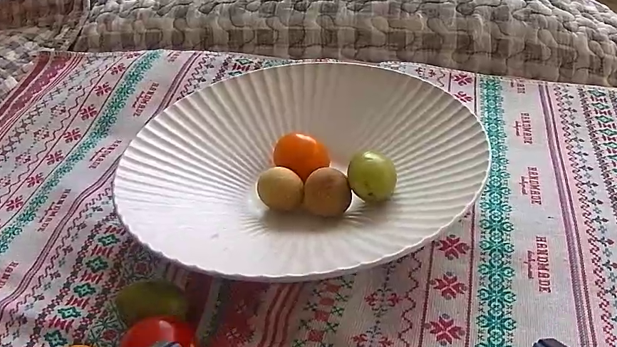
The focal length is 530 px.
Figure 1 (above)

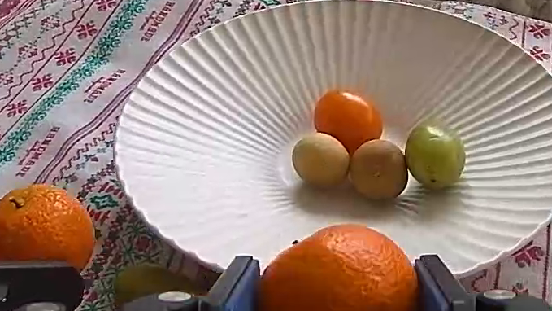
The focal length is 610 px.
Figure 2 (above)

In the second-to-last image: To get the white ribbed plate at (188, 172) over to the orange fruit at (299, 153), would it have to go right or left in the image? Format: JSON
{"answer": "right"}

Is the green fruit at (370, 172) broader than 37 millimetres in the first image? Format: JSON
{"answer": false}

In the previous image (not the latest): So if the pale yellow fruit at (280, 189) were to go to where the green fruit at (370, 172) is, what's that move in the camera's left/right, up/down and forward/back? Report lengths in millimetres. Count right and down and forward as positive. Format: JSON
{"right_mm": 49, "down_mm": -8, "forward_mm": -14}

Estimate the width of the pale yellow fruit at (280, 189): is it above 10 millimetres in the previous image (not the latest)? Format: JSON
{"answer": true}

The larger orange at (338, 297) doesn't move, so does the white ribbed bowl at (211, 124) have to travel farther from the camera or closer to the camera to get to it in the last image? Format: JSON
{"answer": "closer"}

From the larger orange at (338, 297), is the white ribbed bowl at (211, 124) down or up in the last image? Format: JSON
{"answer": "up"}

